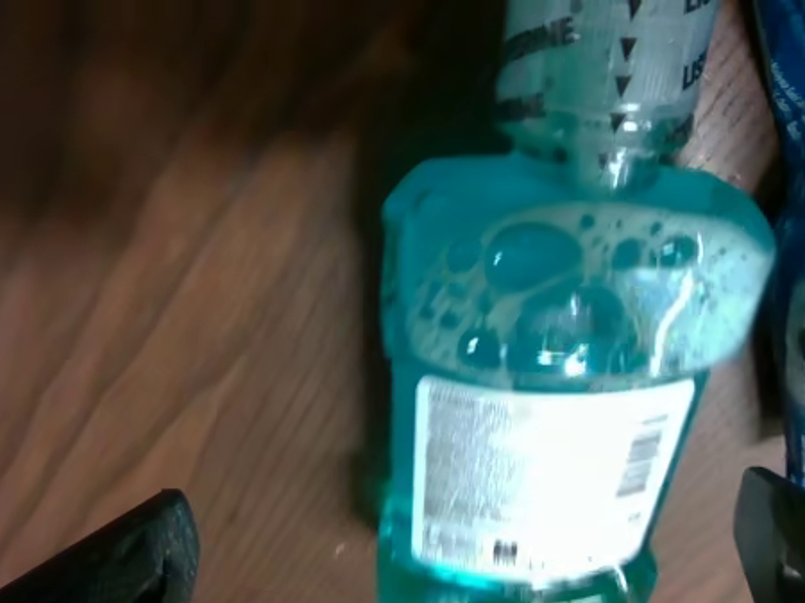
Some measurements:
(1) alignment move for the bottle at pixel (546, 360)?
Solution: right: 1.8 cm, then up: 2.0 cm
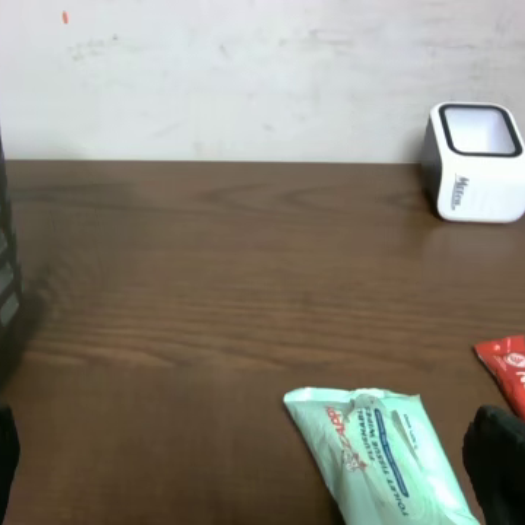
(2) alignment move for the pale green wipes pack?
Solution: right: 7.1 cm, then down: 11.5 cm
